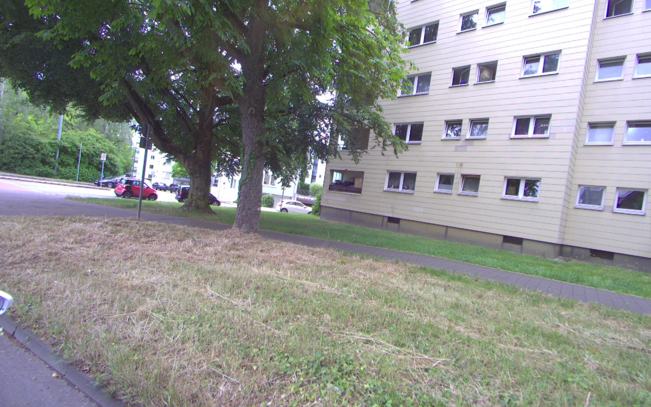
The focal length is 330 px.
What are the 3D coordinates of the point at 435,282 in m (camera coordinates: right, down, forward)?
(1.91, 1.18, 5.88)

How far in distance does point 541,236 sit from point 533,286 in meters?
8.22

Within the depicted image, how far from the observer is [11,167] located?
32.8m

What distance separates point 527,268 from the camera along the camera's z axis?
938 cm

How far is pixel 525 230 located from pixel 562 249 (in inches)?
80.2

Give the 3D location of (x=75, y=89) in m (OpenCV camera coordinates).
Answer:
(-10.71, -5.07, 14.25)

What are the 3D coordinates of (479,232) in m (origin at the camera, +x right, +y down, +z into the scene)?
(7.20, 0.90, 15.74)

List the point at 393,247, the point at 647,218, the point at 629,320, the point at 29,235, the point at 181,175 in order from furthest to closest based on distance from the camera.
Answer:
the point at 181,175 > the point at 647,218 > the point at 393,247 > the point at 29,235 > the point at 629,320

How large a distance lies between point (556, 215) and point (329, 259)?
1180cm

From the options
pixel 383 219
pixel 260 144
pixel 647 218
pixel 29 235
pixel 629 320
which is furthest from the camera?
pixel 383 219

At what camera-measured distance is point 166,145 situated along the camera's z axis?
14667mm

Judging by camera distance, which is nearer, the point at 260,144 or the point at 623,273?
the point at 260,144

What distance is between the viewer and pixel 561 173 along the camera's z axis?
45.0ft

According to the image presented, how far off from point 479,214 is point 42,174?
41.6 m

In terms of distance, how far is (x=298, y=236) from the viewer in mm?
11800

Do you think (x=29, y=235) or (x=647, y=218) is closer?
(x=29, y=235)

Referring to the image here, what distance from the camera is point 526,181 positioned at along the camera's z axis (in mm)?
14734

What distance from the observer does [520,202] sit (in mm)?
14637

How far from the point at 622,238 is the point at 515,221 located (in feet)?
12.6

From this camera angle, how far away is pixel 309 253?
274 inches

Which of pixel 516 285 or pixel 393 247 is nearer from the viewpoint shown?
pixel 516 285

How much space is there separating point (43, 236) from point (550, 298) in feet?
29.7

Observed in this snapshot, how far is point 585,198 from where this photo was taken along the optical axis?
47.6 feet
